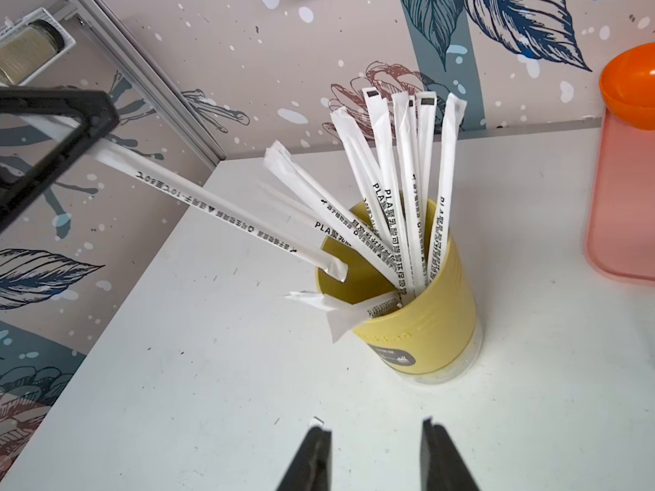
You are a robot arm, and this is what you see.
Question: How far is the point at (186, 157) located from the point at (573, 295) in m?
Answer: About 0.814 m

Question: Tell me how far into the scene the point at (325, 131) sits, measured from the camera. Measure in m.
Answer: About 0.723 m

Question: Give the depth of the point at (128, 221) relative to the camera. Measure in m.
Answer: About 0.796 m

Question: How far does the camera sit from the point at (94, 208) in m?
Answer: About 0.750 m

